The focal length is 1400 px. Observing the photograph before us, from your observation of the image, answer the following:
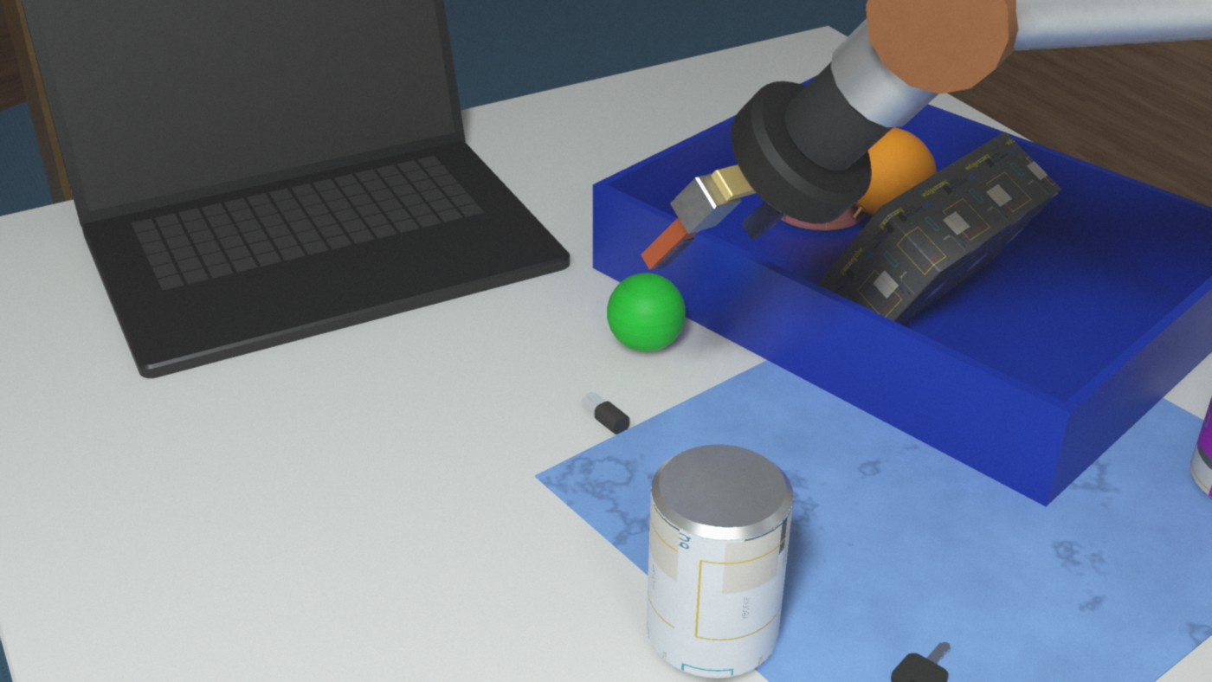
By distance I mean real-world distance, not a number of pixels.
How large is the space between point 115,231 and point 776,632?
0.654 m

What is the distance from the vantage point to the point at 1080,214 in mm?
1112

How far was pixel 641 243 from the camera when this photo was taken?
3.444 ft

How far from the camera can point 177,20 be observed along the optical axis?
1.124 meters

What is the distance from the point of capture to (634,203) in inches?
40.85

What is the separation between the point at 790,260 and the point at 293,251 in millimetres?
393

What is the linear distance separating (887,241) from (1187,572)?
0.288 m

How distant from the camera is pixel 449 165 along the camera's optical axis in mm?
1222

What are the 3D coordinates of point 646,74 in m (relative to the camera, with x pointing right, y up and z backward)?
(0.041, 0.268, -1.408)

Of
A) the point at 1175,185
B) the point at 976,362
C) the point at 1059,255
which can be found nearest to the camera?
the point at 976,362

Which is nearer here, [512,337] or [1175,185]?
[512,337]

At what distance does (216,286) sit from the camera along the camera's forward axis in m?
1.060

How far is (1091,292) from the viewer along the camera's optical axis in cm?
107.6

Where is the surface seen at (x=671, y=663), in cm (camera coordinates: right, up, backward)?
(3.6, -17.6, -76.3)

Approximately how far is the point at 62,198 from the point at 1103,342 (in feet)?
5.888

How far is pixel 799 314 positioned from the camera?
3.156 feet

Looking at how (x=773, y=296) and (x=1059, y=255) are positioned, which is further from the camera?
(x=1059, y=255)

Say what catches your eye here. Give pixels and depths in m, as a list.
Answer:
- ball (646, 312): 0.977 m
- plug (606, 413): 0.936 m
